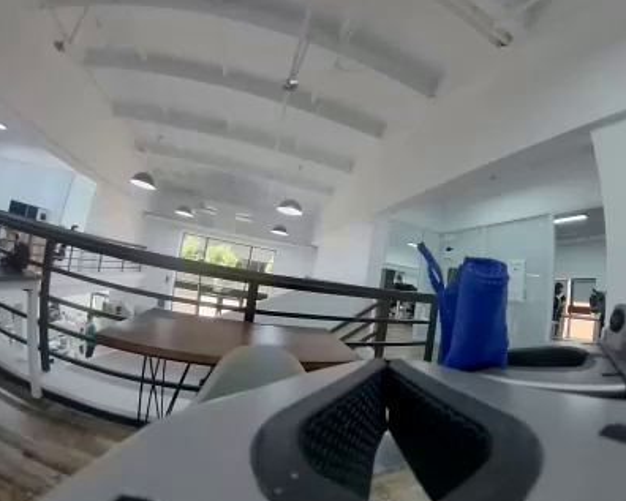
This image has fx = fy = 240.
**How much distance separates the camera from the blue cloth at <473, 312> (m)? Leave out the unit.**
0.11

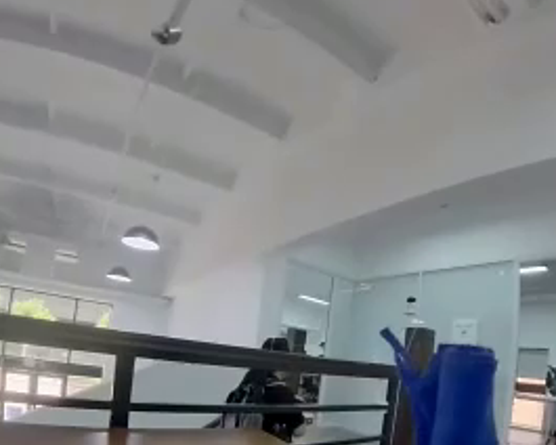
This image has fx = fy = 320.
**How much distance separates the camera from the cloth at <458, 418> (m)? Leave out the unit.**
0.11

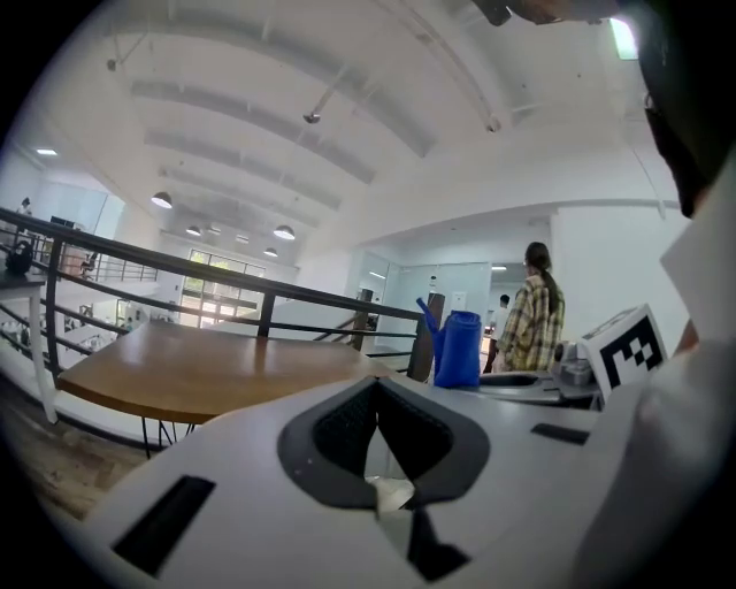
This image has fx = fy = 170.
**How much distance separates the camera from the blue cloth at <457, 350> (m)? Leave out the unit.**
0.13

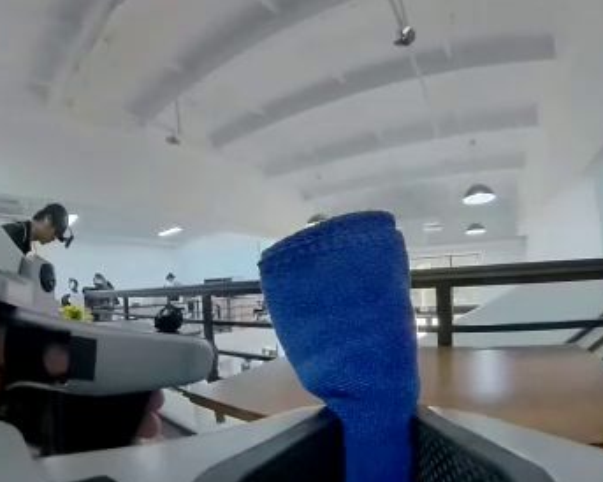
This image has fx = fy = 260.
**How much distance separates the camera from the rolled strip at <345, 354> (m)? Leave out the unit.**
0.09

